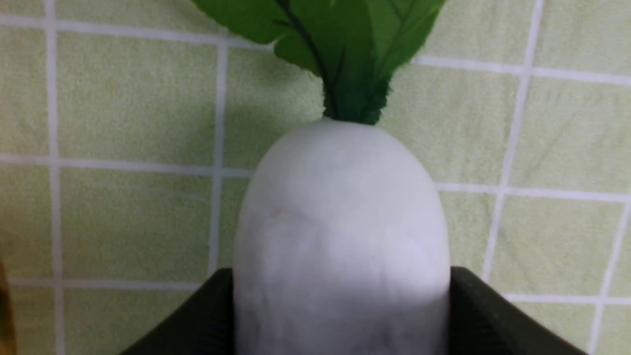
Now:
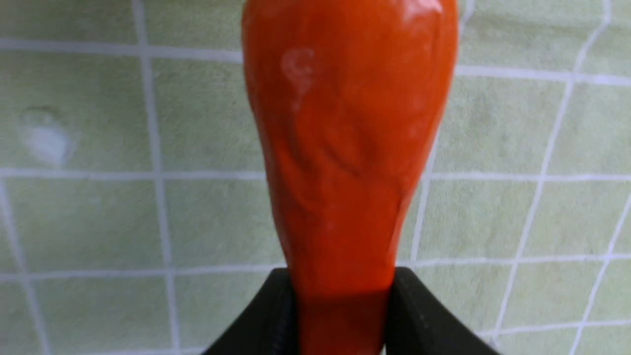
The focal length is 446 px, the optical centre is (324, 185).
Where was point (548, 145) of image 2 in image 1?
out of view
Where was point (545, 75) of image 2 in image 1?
out of view
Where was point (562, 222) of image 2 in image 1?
out of view
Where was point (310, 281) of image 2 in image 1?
moved
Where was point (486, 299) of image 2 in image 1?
out of view
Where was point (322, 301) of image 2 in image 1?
moved
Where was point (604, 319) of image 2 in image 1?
out of view
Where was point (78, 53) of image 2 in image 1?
out of view
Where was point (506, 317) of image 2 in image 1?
out of view
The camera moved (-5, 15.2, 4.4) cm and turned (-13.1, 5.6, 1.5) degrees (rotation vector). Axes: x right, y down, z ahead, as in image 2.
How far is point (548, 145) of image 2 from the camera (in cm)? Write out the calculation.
In image 1: out of view, so can't triangulate
Depth ~ 17.2 cm
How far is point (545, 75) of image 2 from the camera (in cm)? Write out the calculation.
In image 1: out of view, so can't triangulate
Depth ~ 15.8 cm
